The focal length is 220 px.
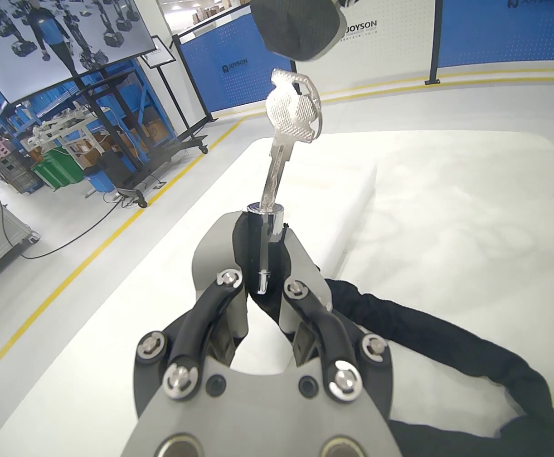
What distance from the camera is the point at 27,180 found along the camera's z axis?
138.35 inches

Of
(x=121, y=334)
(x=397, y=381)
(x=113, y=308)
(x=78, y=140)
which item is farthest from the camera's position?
(x=78, y=140)

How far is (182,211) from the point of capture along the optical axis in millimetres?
1604

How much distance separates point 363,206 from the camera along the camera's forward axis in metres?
0.316

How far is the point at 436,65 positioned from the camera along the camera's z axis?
2.033 meters

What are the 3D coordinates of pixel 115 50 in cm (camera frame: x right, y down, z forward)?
(-134.7, -150.0, 164.2)

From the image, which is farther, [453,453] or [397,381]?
[397,381]

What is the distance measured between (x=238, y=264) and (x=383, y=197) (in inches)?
11.88

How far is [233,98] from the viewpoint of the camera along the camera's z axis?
2.996 metres

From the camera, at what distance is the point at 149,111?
2.513 meters

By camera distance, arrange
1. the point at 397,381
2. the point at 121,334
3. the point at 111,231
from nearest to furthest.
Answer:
1. the point at 397,381
2. the point at 121,334
3. the point at 111,231

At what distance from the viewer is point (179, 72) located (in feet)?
9.229

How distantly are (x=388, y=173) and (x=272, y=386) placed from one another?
0.391 m

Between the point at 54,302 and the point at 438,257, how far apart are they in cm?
192.2

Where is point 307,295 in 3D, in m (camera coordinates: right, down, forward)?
(0.012, 0.027, 0.087)

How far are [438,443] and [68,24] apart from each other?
8.512 ft

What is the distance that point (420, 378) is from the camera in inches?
6.59

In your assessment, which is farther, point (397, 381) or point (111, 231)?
point (111, 231)

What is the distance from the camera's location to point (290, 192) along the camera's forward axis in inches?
13.30

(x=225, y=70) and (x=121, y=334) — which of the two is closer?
(x=121, y=334)

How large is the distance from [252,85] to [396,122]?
6.269 ft

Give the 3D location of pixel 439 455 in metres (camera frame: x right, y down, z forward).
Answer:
(0.109, 0.151, 0.128)

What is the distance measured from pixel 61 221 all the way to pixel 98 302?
172.5 cm
